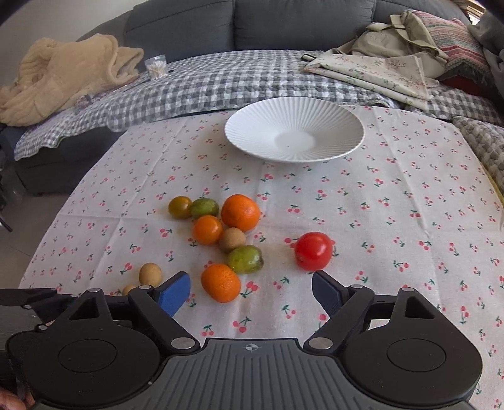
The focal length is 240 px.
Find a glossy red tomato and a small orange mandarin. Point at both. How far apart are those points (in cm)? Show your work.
Glossy red tomato: pixel (314, 251), depth ≈ 20.3 cm
Small orange mandarin: pixel (221, 283), depth ≈ 19.6 cm
Offset across the image ≈ 8.6 cm
Depth offset = 20.3 - 19.6 = 0.7 cm
Distance = √(offset across the image² + depth offset²) = √(8.6² + 0.7²) = 8.6 cm
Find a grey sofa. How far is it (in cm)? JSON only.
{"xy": [283, 25], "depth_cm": 68.5}
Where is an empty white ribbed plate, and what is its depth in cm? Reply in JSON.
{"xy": [261, 125], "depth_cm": 38.1}
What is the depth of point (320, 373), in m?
0.045
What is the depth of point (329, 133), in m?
0.349
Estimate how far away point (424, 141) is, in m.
0.336
